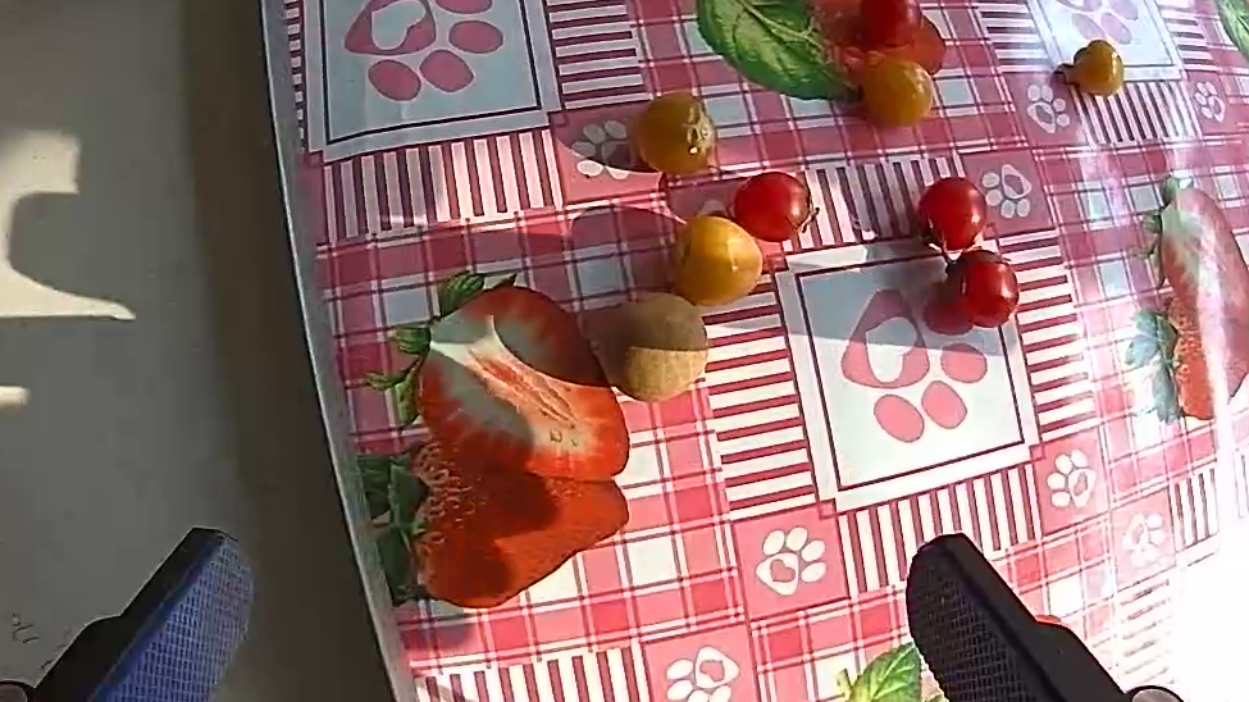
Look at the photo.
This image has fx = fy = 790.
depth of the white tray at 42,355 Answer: 20.3 centimetres.
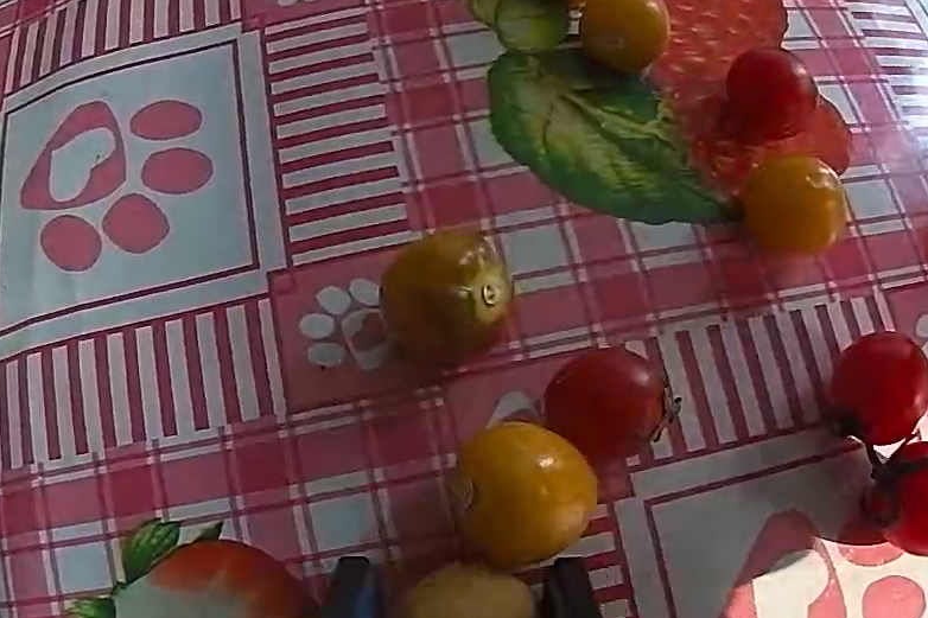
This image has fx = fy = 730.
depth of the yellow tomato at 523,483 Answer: 11.5 centimetres.
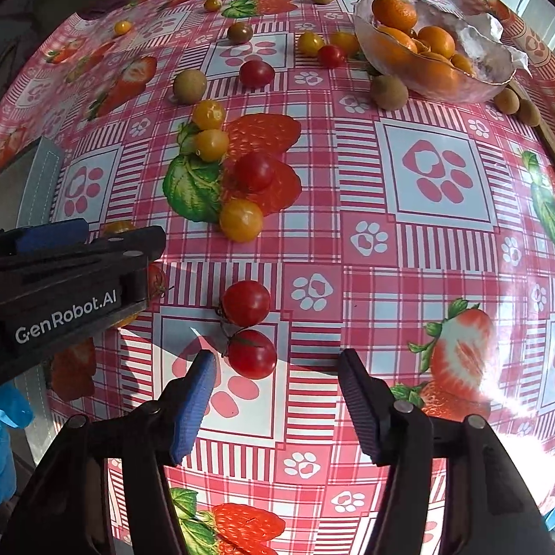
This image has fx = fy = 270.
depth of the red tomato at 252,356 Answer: 11.3 centimetres.
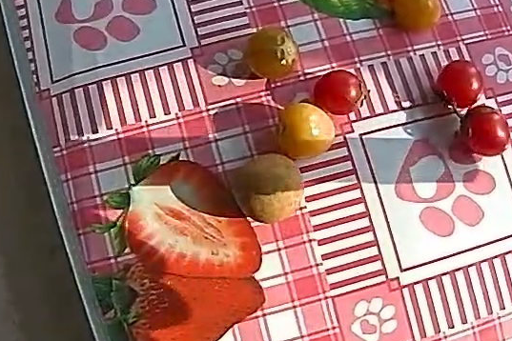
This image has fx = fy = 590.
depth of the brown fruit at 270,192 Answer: 23.7 centimetres.
